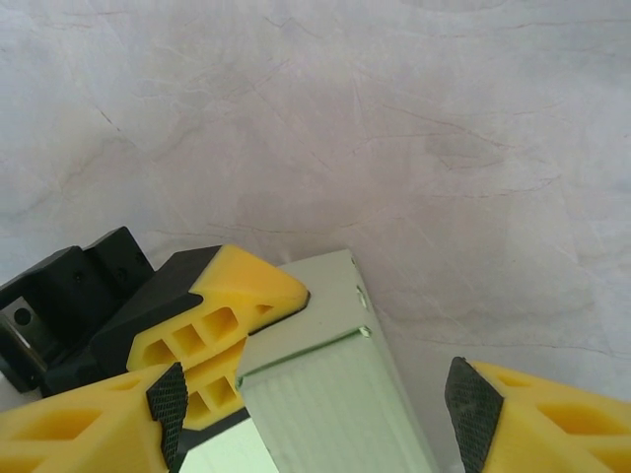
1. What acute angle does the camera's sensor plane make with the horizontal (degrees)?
23 deg.
